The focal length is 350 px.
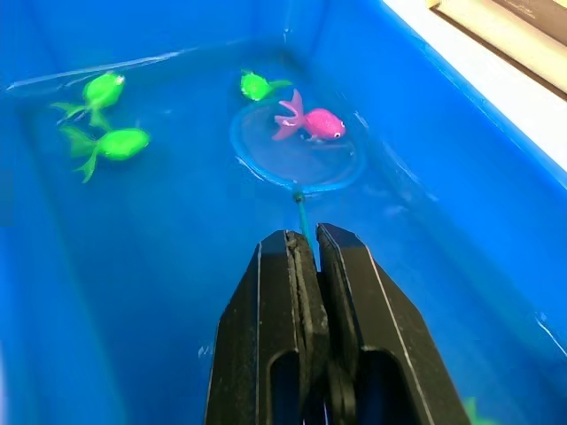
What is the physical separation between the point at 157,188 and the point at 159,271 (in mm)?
41

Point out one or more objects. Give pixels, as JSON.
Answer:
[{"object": "thin stick", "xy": [301, 213]}]

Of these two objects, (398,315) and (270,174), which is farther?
(270,174)

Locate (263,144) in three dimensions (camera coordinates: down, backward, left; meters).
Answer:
(-0.034, -0.182, 0.010)

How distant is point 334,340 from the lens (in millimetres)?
64

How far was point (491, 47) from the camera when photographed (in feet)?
0.908

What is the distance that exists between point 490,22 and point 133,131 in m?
0.297

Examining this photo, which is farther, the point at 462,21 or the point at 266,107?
the point at 462,21

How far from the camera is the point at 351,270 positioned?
0.068 m

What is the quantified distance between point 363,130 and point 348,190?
4.1cm

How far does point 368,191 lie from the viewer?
184mm

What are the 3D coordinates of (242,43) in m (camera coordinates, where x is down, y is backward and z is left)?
(-0.101, -0.209, 0.025)

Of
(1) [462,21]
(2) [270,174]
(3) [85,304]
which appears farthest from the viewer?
(1) [462,21]

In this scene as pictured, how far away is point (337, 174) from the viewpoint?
183mm

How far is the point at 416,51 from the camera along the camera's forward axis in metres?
0.159

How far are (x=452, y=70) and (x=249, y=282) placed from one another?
5.52 inches

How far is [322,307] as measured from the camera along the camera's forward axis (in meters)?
0.064

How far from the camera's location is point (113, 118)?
0.174 meters
